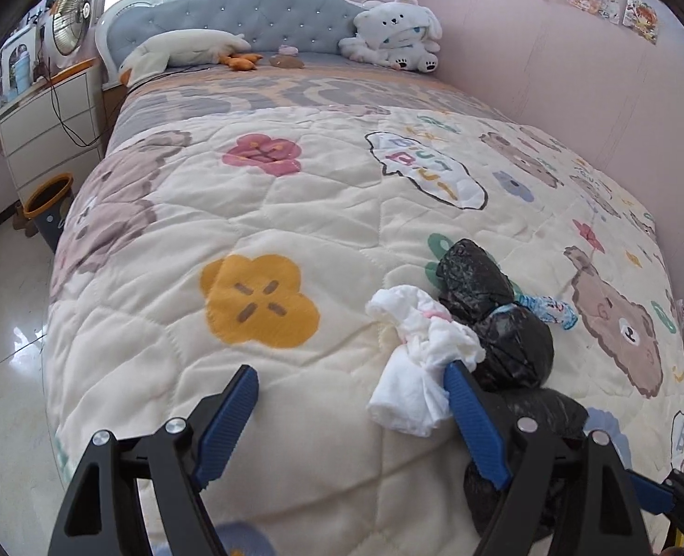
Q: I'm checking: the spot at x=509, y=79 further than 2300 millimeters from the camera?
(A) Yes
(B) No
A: B
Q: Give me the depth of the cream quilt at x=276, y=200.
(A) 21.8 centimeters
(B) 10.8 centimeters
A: A
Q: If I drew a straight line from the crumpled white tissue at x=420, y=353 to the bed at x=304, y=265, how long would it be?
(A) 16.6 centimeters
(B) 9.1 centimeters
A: B
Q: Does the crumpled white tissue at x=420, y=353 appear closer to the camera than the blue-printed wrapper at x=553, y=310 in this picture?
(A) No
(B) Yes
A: B
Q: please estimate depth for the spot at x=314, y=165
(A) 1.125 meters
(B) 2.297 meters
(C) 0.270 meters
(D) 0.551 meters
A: C
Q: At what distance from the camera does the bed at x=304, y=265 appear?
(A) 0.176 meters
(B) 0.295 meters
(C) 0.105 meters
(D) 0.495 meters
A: A
